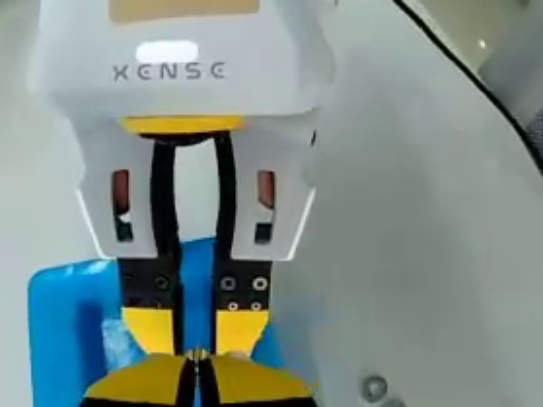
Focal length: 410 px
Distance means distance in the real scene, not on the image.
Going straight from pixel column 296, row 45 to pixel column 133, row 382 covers 3.3 inches.
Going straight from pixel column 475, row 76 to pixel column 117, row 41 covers 14.2 inches.
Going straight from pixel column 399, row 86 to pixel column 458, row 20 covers 61.0 inches.
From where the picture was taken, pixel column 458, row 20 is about 59.9 inches away.
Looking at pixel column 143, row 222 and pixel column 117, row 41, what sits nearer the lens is pixel column 117, row 41.
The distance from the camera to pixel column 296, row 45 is 2.7 inches.
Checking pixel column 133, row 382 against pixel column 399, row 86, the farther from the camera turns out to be pixel column 399, row 86.
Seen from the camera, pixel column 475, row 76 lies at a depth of 13.2 inches.
